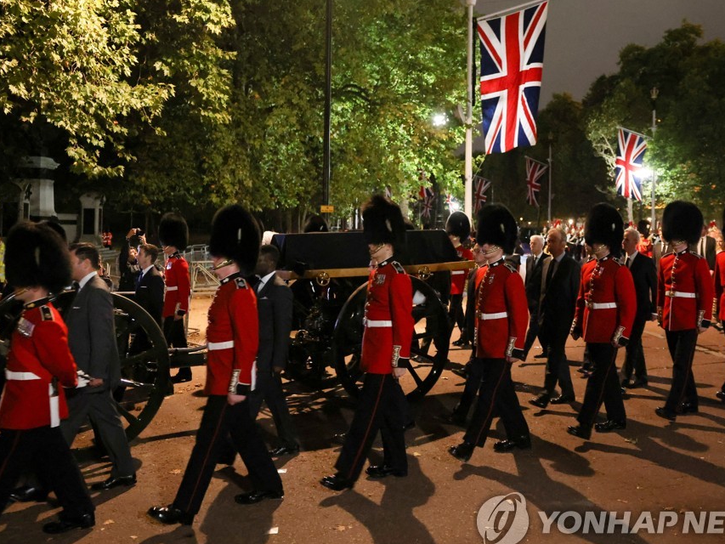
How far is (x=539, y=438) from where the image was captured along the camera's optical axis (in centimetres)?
655

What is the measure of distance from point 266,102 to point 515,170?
210 feet

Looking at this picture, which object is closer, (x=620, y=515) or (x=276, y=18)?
(x=620, y=515)

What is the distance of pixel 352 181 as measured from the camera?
19.1 m

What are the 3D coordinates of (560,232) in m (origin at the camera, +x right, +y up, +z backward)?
(2.28, 0.46, -8.57)

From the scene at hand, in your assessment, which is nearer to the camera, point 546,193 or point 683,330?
point 683,330

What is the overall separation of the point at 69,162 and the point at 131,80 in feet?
30.6

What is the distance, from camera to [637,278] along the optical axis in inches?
321

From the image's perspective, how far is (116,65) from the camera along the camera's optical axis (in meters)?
12.1

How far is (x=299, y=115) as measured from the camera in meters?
17.8

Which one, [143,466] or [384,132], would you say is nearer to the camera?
[143,466]

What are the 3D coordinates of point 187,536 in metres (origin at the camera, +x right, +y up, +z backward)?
(-1.04, -1.57, -4.40)

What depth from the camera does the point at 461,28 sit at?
22724 millimetres

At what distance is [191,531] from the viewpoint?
176 inches

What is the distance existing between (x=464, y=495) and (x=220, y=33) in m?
12.7

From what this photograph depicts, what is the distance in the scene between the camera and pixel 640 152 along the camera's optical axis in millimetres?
27042

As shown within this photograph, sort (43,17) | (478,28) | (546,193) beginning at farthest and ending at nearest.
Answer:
1. (546,193)
2. (478,28)
3. (43,17)

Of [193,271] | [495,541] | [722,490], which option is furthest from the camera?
[193,271]

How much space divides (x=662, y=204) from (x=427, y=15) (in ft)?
92.7

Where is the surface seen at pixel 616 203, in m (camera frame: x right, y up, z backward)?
(17.93, 4.83, -52.52)

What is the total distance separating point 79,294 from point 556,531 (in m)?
3.46

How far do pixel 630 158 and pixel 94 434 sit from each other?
79.8 feet

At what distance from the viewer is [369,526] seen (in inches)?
180
